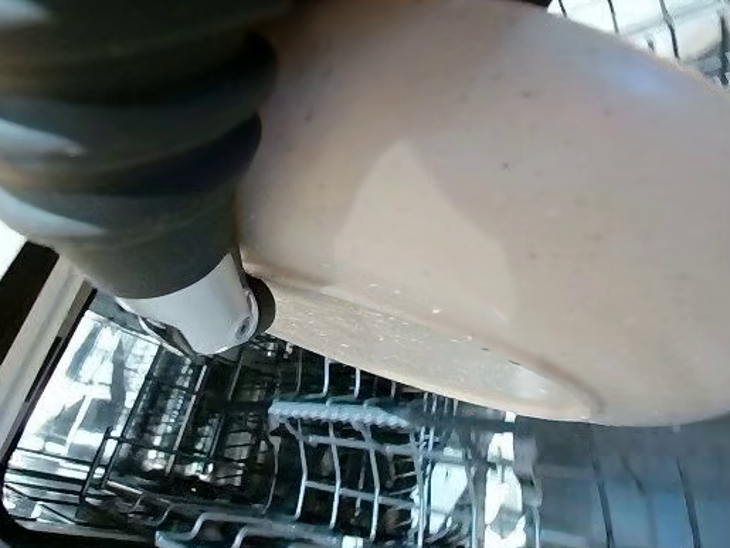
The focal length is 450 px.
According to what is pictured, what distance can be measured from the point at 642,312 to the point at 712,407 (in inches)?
2.22

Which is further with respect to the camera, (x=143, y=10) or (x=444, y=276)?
(x=444, y=276)

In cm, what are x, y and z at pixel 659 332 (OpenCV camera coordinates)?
(6.2, 1.2, 10.2)

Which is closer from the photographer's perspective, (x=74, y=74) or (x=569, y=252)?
(x=74, y=74)

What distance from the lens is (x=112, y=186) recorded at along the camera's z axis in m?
0.066

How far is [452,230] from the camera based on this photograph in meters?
0.084

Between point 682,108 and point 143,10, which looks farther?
point 682,108

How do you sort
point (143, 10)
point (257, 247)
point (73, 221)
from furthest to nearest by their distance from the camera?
1. point (257, 247)
2. point (73, 221)
3. point (143, 10)

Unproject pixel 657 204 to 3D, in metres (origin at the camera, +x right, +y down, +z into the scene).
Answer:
(0.049, -0.012, 0.082)

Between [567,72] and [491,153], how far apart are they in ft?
0.052

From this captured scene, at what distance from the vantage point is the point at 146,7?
1.90 inches

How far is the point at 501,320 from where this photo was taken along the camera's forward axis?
9.2cm

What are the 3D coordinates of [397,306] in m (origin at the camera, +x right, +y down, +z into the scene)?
(0.007, 0.007, 0.102)

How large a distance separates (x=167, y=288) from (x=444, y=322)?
0.199 feet

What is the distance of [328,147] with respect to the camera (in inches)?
3.23

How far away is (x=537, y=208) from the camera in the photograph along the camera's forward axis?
0.267ft

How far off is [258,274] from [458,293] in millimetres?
52

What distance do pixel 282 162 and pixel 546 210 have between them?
0.159ft

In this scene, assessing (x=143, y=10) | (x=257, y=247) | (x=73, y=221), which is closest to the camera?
(x=143, y=10)

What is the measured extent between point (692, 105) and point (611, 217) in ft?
0.066

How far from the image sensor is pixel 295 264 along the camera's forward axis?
0.100 m

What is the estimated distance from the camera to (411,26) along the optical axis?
0.073m

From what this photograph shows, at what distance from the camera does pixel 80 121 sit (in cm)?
5.5
